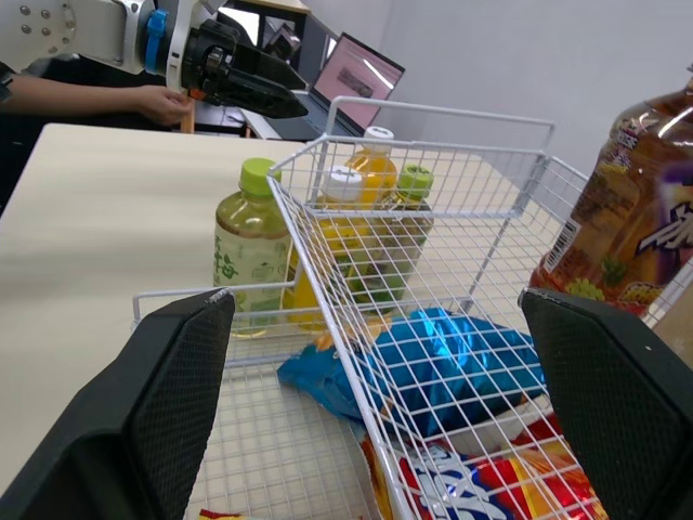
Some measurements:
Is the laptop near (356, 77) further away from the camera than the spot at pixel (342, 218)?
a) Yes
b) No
a
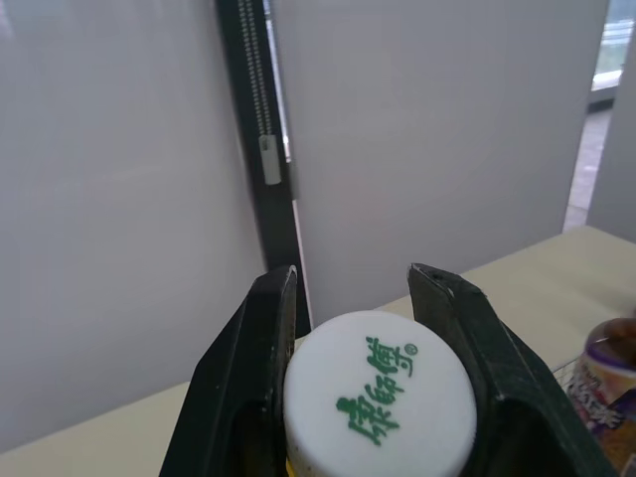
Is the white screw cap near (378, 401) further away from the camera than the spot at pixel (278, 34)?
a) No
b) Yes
a
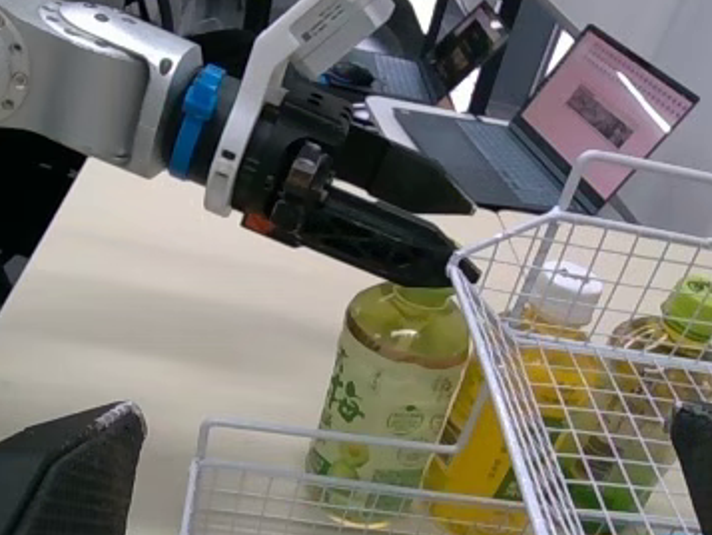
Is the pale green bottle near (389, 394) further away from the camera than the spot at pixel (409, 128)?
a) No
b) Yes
a
